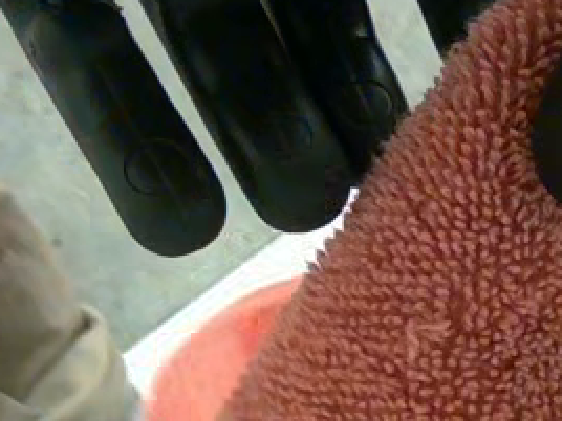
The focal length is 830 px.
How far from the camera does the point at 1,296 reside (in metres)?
0.453

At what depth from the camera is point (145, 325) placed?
0.666 m

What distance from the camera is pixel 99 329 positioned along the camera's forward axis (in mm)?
500

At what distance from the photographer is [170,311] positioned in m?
0.671

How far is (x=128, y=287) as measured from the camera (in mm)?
660

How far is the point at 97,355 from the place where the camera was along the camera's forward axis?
0.485 m

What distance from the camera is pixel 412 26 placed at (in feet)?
2.340

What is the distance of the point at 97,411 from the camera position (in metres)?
0.465
